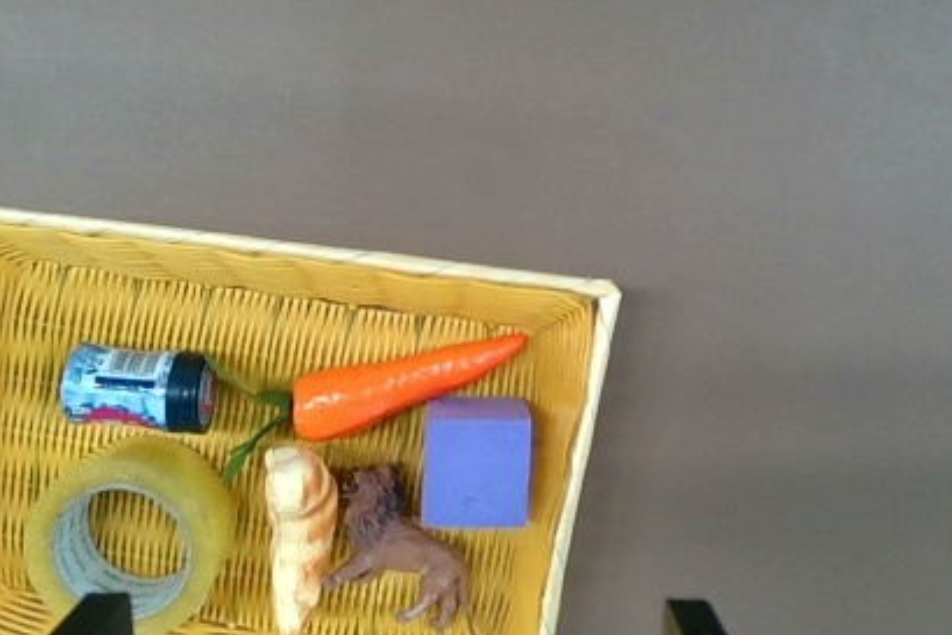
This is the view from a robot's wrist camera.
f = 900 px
**Question:** How far ahead of your fingertips is the carrot at [345, 398], counting only the way the gripper faces?
**Answer:** Roughly 36.0 centimetres.

**Question:** How far is it from the fingertips to the tape at [159, 468]?
**Answer:** The fingertips are 39.6 centimetres from the tape at [159, 468].

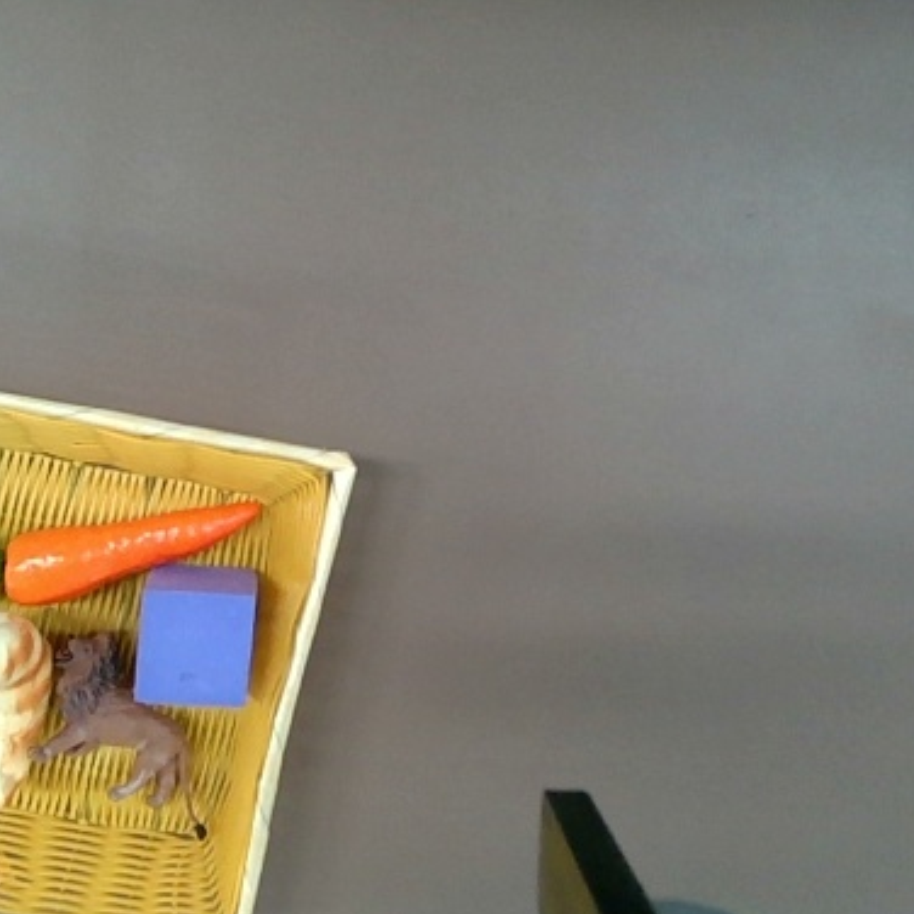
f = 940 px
**Question:** How far ahead of your fingertips is the carrot at [64, 562], counting only the way the gripper faces?
**Answer:** Roughly 34.8 centimetres.

**Question:** How far is it from the fingertips to the purple block at [198, 608]?
**Answer:** The fingertips are 33.6 centimetres from the purple block at [198, 608].

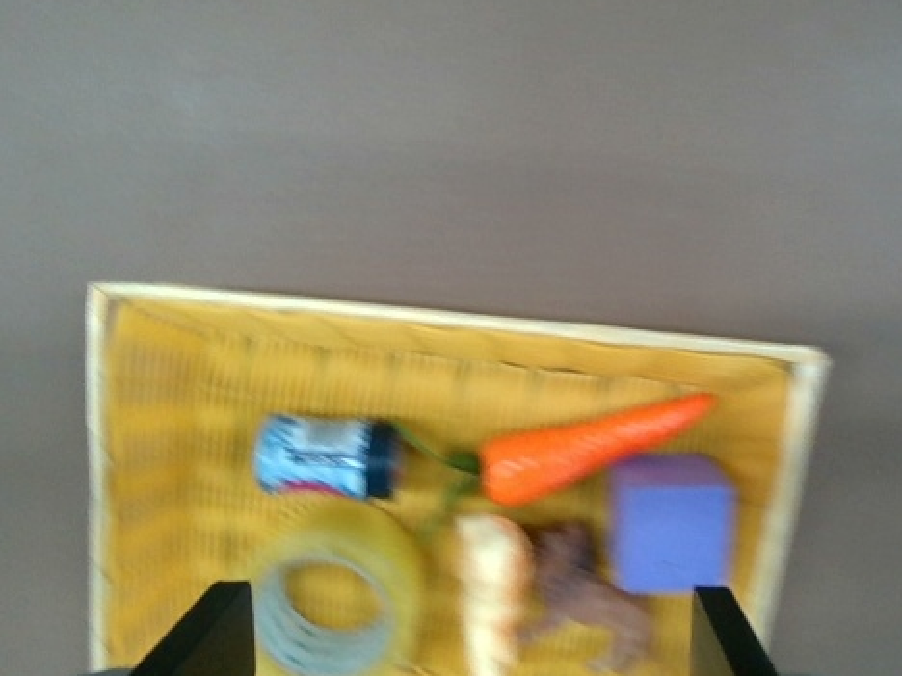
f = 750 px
**Question:** How far ahead of your fingertips is the carrot at [527, 465], counting only the way the gripper faces?
**Answer:** Roughly 27.0 centimetres.

**Question:** How far is it from the fingertips to the yellow basket at [187, 363]?
**Answer:** The fingertips are 35.0 centimetres from the yellow basket at [187, 363].

